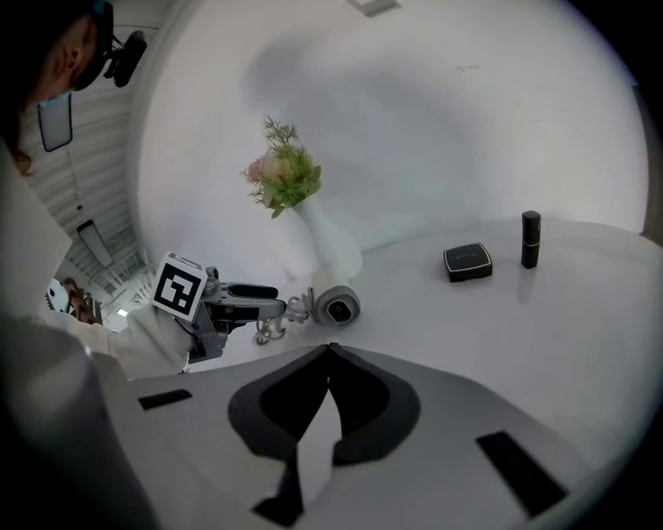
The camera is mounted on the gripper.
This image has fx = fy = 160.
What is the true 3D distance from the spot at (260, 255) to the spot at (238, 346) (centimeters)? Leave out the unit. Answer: 35.4
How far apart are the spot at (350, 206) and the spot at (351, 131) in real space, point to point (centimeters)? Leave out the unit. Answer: 17.5
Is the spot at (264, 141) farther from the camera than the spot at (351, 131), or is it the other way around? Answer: spot at (264, 141)
